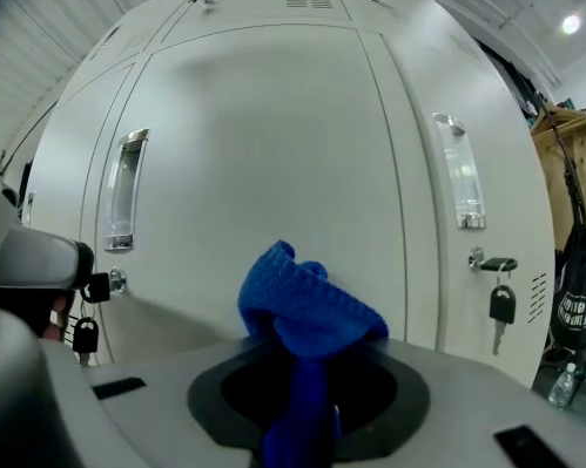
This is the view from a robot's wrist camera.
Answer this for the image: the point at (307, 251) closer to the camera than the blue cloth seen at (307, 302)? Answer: no
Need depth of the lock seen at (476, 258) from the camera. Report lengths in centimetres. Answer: 10.0
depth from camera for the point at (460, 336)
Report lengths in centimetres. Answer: 9.4
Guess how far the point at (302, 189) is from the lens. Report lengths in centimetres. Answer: 11.6
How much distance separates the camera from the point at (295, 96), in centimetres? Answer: 12.5
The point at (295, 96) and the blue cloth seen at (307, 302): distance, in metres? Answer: 0.150
